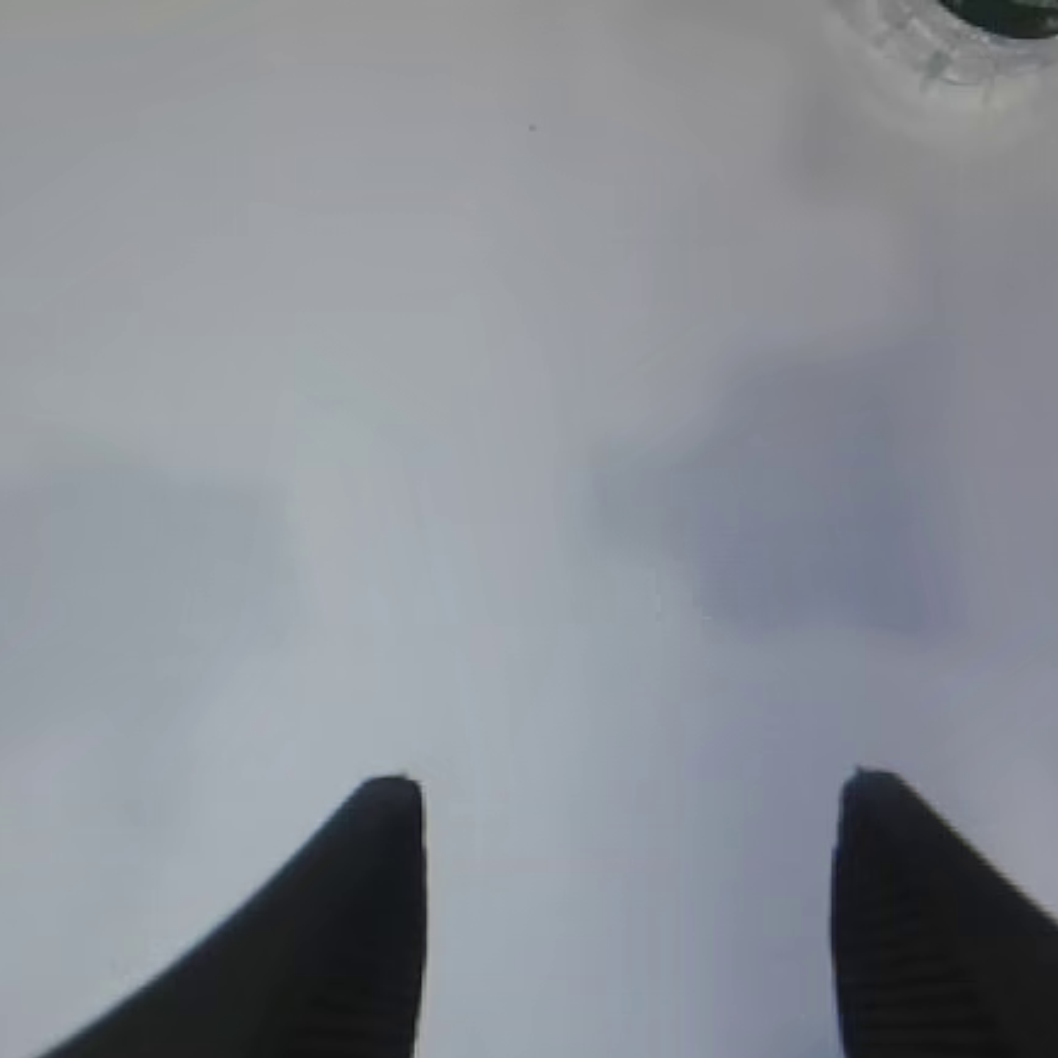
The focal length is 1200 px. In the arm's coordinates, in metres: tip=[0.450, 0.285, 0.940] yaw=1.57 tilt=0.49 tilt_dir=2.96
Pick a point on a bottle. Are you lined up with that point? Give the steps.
Bottle: at (983, 49)
Where the gripper would land: (555, 756)
Gap right in the image ≈ 0.099 m
Gap up in the image ≈ 0.169 m
Image right, in the arm's axes = (cos(yaw), sin(yaw)) = (cos(1.57), sin(1.57)) = (0.001, 1.000)
Image up, in the arm's axes = (-sin(yaw), cos(yaw)) = (-1.000, 0.001)
Move = gap right × image right + gap up × image up = 0.099 × (0.001, 1.000) + 0.169 × (-1.000, 0.001) = (-0.169, 0.099) m
New position = tip + move = (0.450, 0.285) + (-0.169, 0.099) = (0.281, 0.384) m
Distance to move = √((-0.169)² + 0.099²) = 0.196 m
Lined up (within 0.02 m)? 0.196 ≥ 0.02, so no
